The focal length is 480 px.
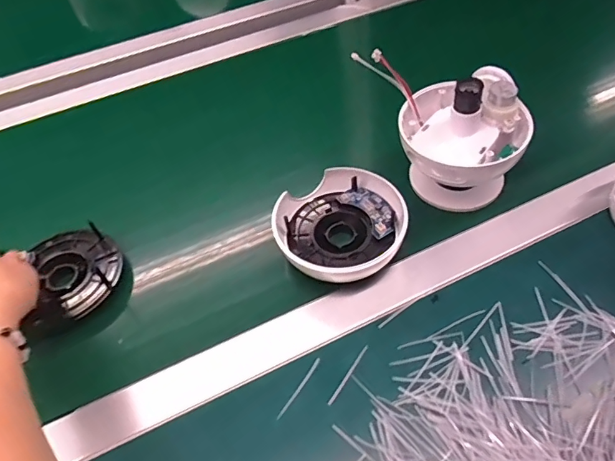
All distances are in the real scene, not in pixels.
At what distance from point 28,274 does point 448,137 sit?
0.365 metres

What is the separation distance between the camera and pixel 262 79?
3.030ft

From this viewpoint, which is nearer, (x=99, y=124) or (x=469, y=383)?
(x=469, y=383)

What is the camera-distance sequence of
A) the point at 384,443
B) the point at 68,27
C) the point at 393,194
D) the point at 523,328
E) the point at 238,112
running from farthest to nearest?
the point at 68,27, the point at 238,112, the point at 393,194, the point at 523,328, the point at 384,443

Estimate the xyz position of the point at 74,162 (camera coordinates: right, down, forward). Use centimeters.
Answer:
(-47.0, -13.8, 100.9)

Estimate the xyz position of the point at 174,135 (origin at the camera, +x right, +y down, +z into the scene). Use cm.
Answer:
(-27.4, -19.8, 101.7)

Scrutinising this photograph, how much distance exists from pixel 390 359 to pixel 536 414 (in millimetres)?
111

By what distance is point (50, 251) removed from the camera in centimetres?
46.6

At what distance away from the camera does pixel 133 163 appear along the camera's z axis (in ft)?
3.413

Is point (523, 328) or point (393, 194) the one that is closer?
point (523, 328)

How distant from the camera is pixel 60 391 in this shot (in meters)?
0.396

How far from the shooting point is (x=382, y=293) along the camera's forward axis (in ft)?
1.491

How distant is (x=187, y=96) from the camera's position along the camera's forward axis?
97.6 centimetres

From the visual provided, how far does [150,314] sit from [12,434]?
7.08 inches

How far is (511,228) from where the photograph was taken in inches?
19.07

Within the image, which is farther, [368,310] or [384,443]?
[368,310]

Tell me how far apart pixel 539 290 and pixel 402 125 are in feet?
0.614

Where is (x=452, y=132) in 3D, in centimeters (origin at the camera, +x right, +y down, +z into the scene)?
(13.3, -9.1, 43.2)

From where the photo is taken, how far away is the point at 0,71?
1225 millimetres

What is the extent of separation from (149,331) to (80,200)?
70.4 cm

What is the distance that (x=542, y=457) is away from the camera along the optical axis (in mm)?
316

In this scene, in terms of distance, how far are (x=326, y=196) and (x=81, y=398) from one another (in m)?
0.267

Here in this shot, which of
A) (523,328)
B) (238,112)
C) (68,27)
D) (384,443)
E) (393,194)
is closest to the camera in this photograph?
(384,443)
